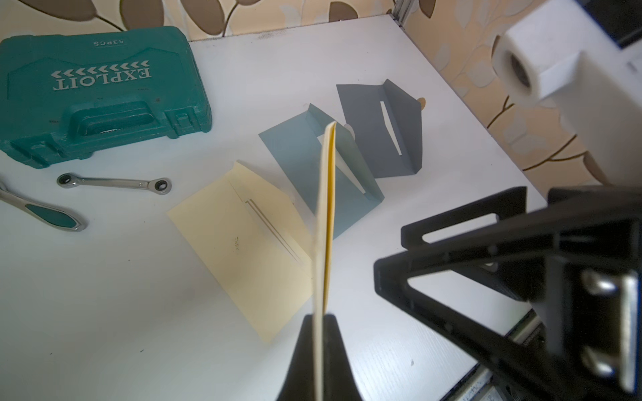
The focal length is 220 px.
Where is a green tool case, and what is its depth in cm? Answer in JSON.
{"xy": [99, 91], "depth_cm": 31.2}
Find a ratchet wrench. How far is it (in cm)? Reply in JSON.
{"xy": [68, 180], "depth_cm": 30.9}
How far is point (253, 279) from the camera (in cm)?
30.2
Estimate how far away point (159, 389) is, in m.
0.245
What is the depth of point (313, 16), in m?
0.561
